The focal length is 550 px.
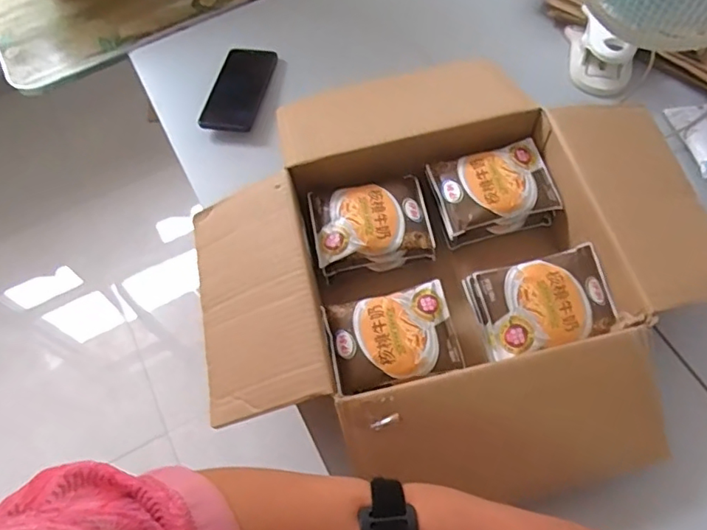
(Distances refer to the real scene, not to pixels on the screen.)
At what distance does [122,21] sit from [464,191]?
66.1cm

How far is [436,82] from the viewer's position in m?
0.694

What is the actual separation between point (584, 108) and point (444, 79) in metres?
0.171

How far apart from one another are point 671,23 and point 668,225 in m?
0.264

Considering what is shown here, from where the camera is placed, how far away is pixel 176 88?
795mm

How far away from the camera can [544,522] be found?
13.25 inches

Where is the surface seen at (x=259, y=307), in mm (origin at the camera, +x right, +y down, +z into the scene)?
(-97, 44, 573)

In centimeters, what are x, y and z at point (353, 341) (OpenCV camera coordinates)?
(0.0, 7.9, 56.5)

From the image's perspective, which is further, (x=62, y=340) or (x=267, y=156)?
(x=62, y=340)

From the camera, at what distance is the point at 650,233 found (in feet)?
1.958

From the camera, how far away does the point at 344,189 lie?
65.3 centimetres

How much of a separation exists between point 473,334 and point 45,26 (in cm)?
82.9

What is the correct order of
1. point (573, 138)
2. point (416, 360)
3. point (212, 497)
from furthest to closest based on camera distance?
point (573, 138) → point (416, 360) → point (212, 497)

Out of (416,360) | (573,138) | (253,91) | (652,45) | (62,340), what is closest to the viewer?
(416,360)

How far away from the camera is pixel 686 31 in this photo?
2.198ft

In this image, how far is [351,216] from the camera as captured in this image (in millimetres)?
631

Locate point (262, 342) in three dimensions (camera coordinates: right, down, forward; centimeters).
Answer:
(-9.2, 7.9, 55.7)

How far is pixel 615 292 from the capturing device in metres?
0.575

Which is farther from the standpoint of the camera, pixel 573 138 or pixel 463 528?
pixel 573 138

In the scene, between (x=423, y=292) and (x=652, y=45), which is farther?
(x=652, y=45)

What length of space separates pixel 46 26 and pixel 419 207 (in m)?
0.705

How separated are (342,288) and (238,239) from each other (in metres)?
0.134

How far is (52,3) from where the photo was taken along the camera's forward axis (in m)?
0.935
